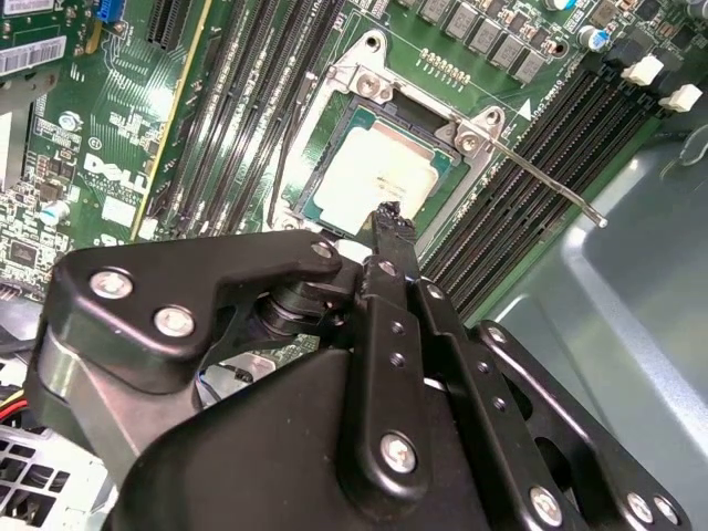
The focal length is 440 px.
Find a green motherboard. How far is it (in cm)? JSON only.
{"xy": [185, 110], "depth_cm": 15.2}
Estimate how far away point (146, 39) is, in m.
0.150
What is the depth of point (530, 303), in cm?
20.9
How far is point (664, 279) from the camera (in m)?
0.157
